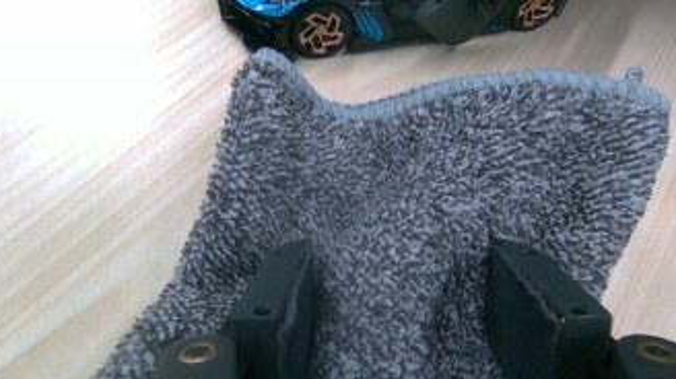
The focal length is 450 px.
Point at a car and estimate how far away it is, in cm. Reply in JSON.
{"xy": [308, 27], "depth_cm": 16.0}
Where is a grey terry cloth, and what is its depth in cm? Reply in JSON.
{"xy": [514, 157], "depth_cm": 9.8}
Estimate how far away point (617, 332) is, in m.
0.127
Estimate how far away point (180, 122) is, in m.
0.151
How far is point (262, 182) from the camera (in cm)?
10.1
